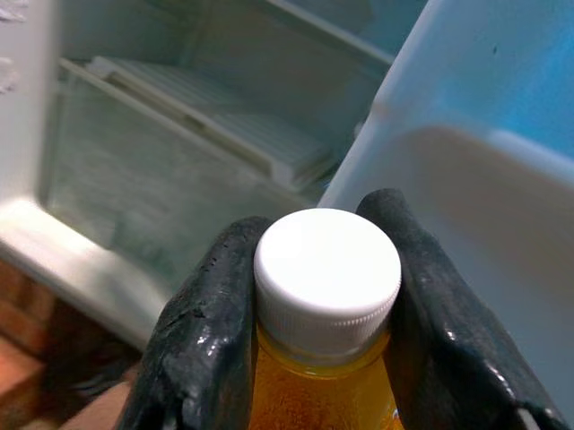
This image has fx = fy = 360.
1. Quick one: is the white cap under 0.05 m wide?
Yep.
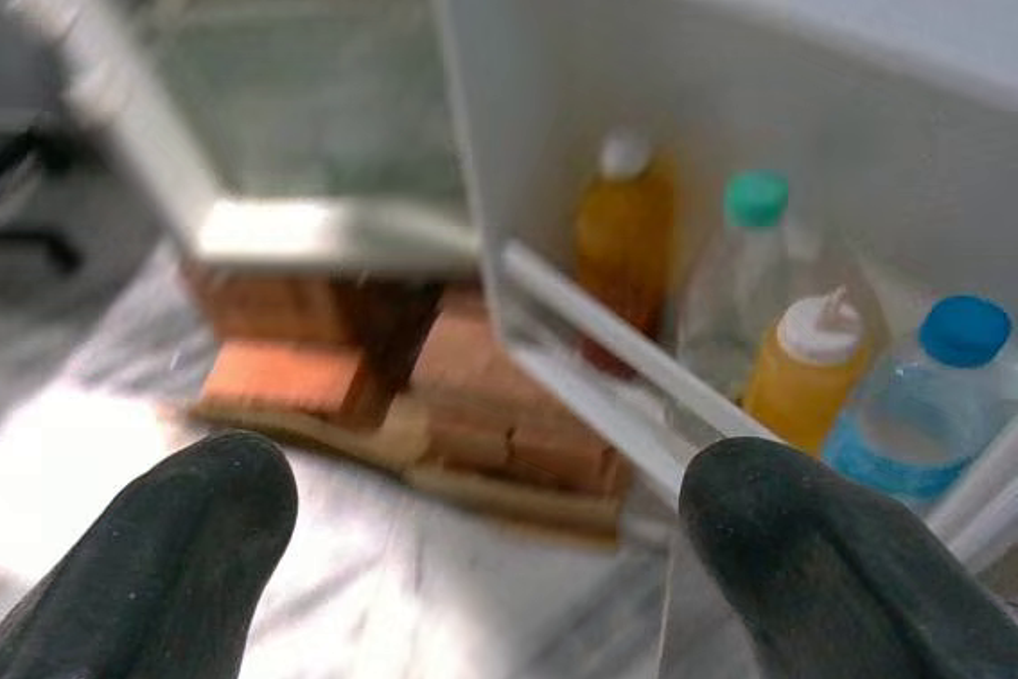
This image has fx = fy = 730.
2. Quick one: is the green cap at pixel (756,194) under 0.08 m wide?
Yep.
